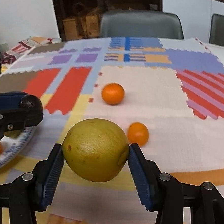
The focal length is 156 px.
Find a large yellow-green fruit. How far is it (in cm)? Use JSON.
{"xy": [96, 153], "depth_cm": 9.1}
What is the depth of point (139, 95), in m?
0.291
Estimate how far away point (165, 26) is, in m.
0.559
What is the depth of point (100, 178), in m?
0.094
